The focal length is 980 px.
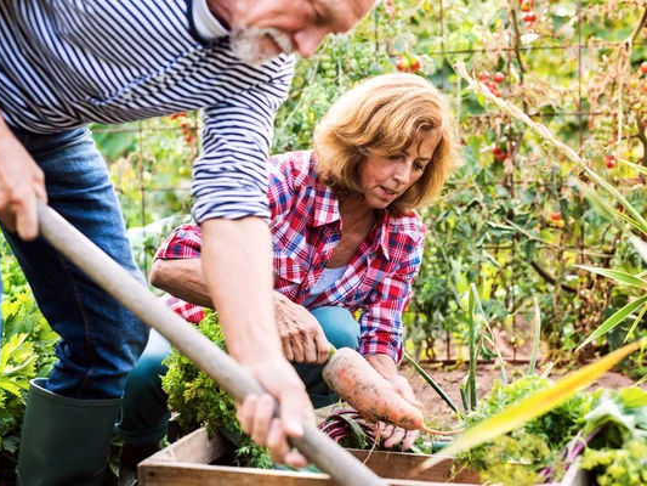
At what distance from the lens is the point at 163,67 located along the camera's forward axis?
1.68 metres

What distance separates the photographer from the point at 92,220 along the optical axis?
203 cm

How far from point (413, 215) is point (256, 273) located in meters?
1.11

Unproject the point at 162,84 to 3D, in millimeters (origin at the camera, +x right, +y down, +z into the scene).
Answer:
(-281, -276, 1708)

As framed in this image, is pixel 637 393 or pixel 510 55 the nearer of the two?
pixel 637 393

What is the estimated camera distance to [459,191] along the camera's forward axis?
12.1ft

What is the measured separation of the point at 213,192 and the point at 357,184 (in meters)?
0.82

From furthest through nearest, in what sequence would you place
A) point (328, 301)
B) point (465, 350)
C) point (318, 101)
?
point (465, 350), point (318, 101), point (328, 301)

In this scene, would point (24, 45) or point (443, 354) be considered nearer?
point (24, 45)

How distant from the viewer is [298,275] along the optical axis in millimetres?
2513

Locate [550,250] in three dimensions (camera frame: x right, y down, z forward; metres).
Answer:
(0.88, 0.03, 3.80)

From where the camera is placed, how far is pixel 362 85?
8.55ft

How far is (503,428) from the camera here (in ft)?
4.53

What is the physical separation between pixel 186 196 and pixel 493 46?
4.64 feet

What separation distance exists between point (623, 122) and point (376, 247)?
152 cm

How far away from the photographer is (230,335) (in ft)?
5.32

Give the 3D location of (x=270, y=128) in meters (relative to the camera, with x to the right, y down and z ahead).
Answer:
(-0.10, -0.22, 1.86)

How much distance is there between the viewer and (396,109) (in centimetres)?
245

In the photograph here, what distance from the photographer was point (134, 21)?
163 centimetres

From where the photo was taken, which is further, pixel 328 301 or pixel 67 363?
pixel 328 301

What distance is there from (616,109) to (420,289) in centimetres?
98

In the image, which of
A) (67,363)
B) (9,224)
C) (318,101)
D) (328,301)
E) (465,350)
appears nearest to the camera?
(9,224)

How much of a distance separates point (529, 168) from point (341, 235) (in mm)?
1365
